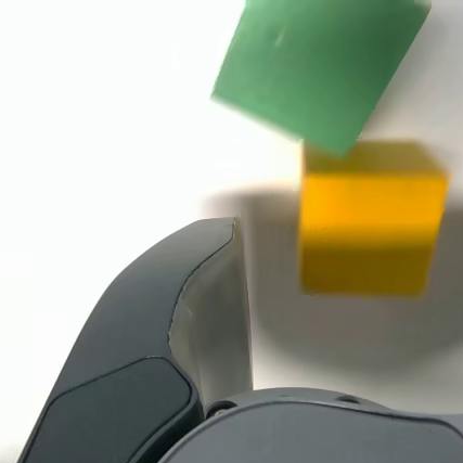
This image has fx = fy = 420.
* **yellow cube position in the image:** (373,232)
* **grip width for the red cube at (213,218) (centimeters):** not in view
